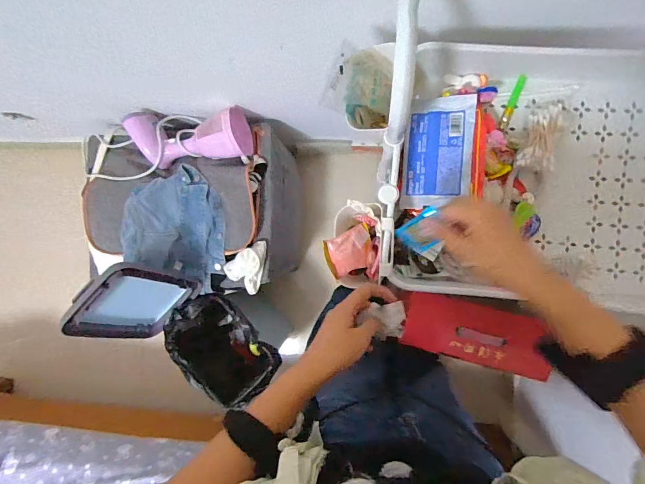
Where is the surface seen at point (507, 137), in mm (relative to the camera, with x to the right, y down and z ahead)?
(244, -138, 482)

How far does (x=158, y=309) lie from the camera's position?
3.041 feet

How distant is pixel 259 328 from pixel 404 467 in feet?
2.481

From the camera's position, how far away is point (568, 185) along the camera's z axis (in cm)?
48.4

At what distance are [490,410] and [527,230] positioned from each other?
3.420 feet

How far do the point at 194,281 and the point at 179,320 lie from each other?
0.106 metres

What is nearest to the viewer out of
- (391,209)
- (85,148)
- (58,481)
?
(391,209)

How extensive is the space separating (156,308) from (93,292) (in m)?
0.207

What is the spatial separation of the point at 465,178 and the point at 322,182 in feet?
2.859

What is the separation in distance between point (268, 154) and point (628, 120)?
2.278ft

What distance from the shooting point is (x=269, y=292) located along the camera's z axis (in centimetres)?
110.7

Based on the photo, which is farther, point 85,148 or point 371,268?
point 85,148

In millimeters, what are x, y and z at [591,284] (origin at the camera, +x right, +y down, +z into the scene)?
(350, 56, 475)

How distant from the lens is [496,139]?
1.537 ft

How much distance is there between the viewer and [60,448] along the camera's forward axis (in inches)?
35.15

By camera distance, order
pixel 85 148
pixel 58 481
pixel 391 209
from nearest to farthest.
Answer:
pixel 391 209, pixel 58 481, pixel 85 148

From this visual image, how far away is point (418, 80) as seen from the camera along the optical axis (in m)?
0.491

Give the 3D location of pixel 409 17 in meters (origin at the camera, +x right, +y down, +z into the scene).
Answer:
(0.076, -0.197, 0.321)

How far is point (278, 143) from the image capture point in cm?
97.1

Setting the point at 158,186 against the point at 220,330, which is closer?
the point at 158,186

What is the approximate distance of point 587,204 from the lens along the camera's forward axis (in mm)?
484

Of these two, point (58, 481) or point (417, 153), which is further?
point (58, 481)

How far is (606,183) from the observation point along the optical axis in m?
0.480
